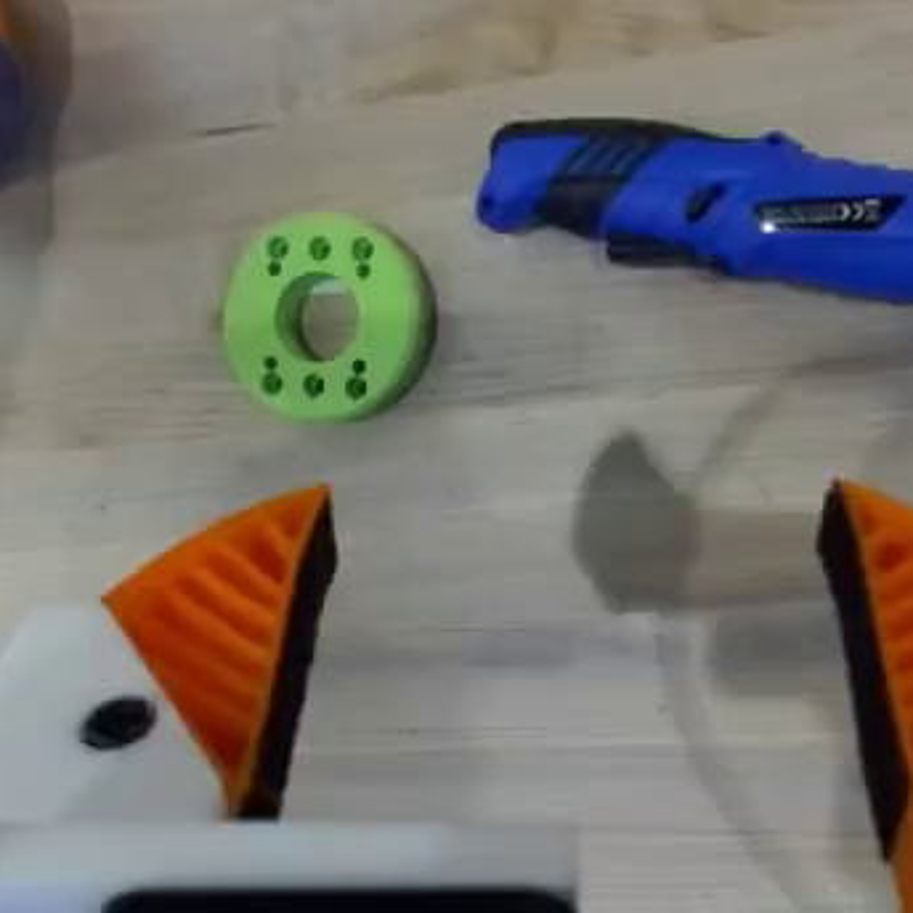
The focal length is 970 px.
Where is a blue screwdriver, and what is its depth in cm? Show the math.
Pixel: (760, 216)
Opposite edges: (780, 280), (798, 146)
Apparent size = √((798 - 780)² + (280 - 146)²) = 135 px
True size ≈ 4.9 cm
Distance = focal length · true size / apparent size = 970 · 4.9 / 135 = 35.2 cm
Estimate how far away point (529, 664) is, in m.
0.408
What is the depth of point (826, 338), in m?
0.380
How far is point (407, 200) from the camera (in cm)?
41.6
